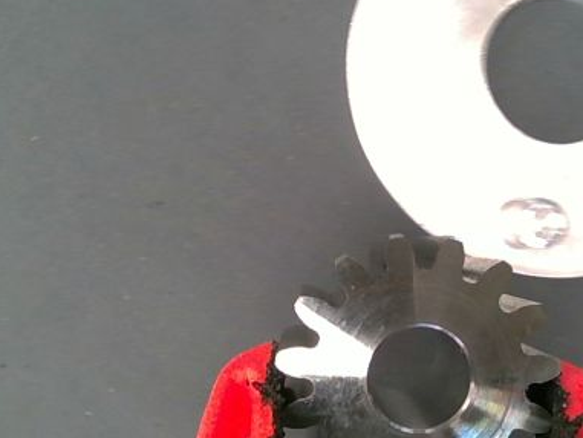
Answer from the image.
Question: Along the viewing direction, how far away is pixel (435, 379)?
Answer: Approximately 3.2 inches.

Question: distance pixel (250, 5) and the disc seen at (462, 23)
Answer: Approximately 2.7 inches.

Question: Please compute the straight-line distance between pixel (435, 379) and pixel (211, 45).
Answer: Approximately 5.8 inches.

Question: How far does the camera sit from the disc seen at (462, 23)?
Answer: Approximately 7.3 inches.

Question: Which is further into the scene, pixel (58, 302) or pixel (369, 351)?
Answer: Pixel (58, 302).

